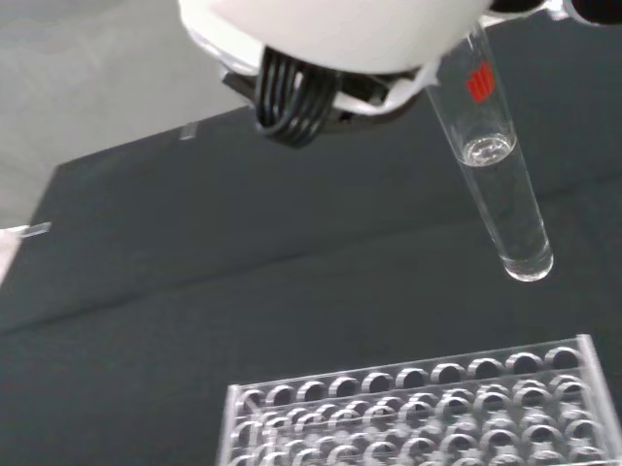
1. For this image, determine the depth of the spot at <128, 23>. I need it in millimetres. Leave out the unit.
895
2. What's the depth to the spot at <567, 429>? I need it in millimetres. Leave out the unit.
385
3. Ranking the spot at <76, 128> and the spot at <565, 437> by distance from the camera, which comes out farther?
spot at <76, 128>
4. What's the distance to the spot at <518, 392> from the camera position? I need it in millimetres. Leave out the unit.
385
5. Give me the depth of the spot at <164, 220>. I need it in millimetres. Leave out the unit.
730
6. How far off is the spot at <128, 23> from the spot at <164, 220>? I need it in millimetres. Leave out the unit.
355
7. Let me know the depth of the spot at <118, 313>. I need it in millimetres. Leave out the unit.
644
